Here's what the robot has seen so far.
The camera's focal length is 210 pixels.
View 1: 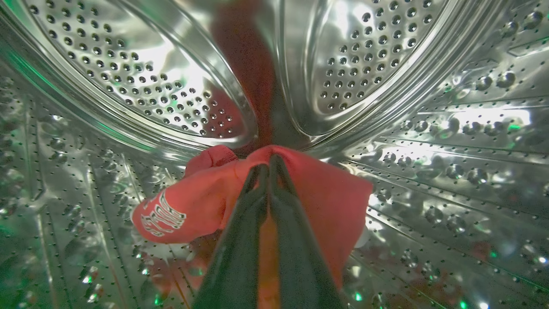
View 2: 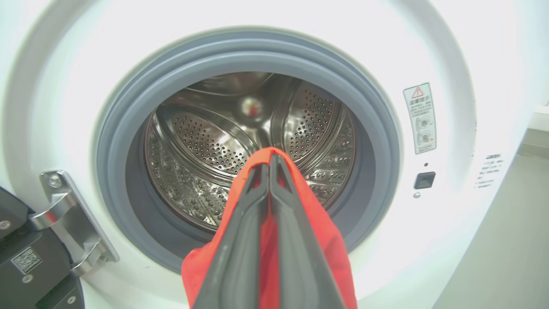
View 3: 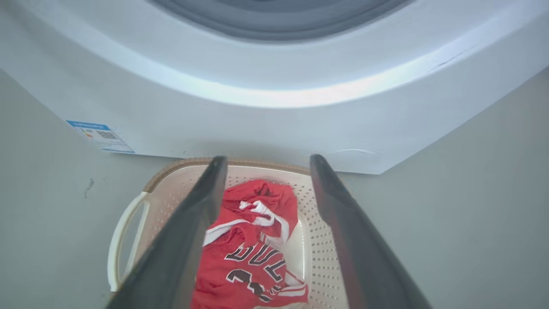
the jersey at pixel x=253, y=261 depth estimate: 322 mm.
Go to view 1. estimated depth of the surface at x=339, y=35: 252 mm.
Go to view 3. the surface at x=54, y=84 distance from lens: 257 mm.
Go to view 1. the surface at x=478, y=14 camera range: 206 mm.
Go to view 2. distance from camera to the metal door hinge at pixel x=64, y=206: 213 mm.
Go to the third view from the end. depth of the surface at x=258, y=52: 256 mm.
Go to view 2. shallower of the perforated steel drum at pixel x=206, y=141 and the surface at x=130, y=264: The surface at x=130, y=264.
